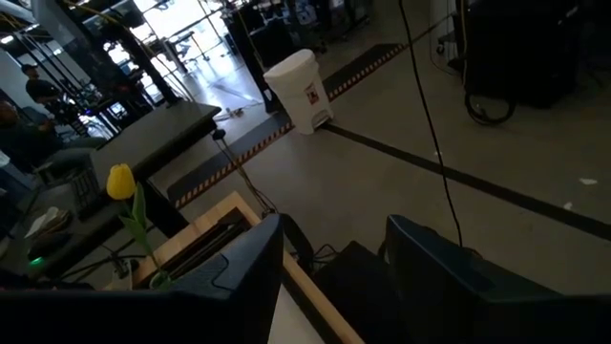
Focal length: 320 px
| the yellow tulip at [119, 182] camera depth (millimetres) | 407 |
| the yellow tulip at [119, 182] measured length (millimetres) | 47 |
